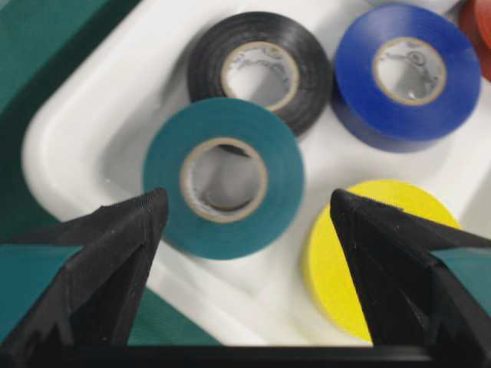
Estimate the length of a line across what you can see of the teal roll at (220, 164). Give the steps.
Real size ≈ 6.9 cm
Opposite edges: (195, 103), (255, 251)
Apparent size = √((255 − 195)² + (251 − 103)²) = 160 px
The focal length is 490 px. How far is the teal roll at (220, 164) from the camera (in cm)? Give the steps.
Distance = focal length × real size ÷ apparent size = 490 × 6.9 ÷ 160 = 21.1 cm
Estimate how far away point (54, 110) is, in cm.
19.9
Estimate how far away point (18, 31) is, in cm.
25.3
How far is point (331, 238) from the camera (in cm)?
22.1
